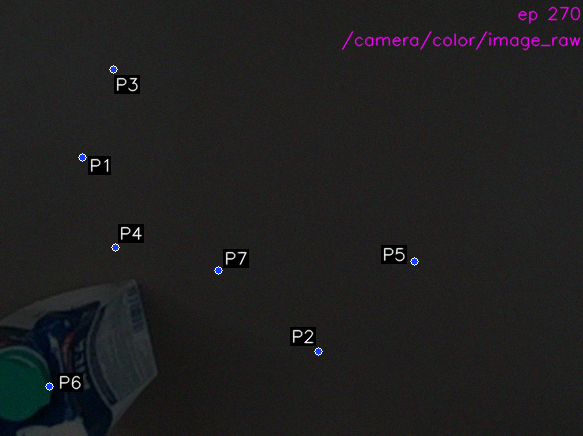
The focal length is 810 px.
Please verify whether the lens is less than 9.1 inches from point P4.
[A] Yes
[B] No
B
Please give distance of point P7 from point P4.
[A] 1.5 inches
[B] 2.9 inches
B
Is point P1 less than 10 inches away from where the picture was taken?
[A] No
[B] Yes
A
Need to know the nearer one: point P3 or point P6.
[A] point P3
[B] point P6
B
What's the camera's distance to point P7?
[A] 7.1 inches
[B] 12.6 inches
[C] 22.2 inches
C
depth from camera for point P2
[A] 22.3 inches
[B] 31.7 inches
A
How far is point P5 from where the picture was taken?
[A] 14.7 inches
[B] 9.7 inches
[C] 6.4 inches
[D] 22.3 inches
D
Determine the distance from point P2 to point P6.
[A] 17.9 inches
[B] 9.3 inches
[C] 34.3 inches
B
